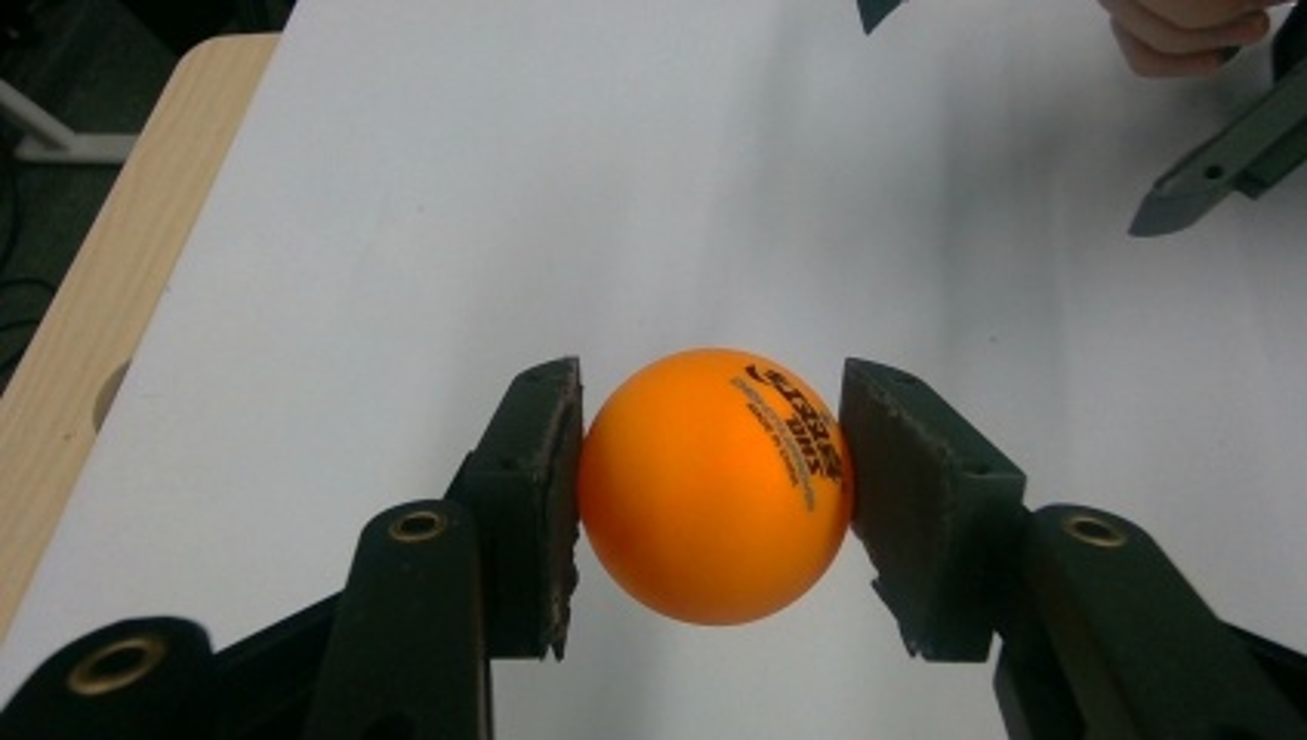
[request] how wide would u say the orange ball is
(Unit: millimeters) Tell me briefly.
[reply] The orange ball measures 34 millimeters across.
